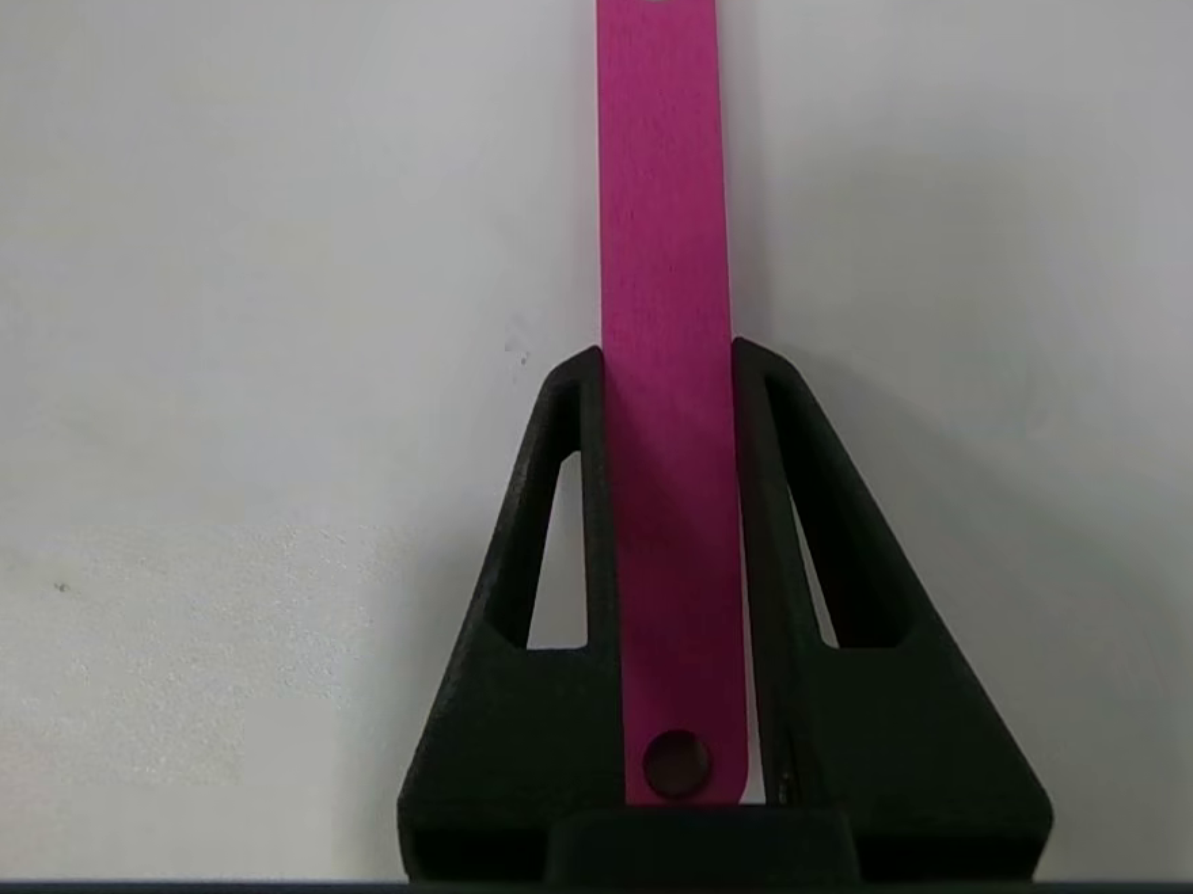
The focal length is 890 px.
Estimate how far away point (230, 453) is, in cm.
13.0
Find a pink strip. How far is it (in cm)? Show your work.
Location: (661, 143)
Edges: (607, 369), (729, 363)
Size in the image = √((729 - 607)² + (369 - 363)²) = 122 px
Physical size ≈ 1.6 cm
Distance = focal length × physical size / size in the image = 890 × 1.6 / 122 = 11.7 cm
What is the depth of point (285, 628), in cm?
12.4
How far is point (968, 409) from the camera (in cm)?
12.2
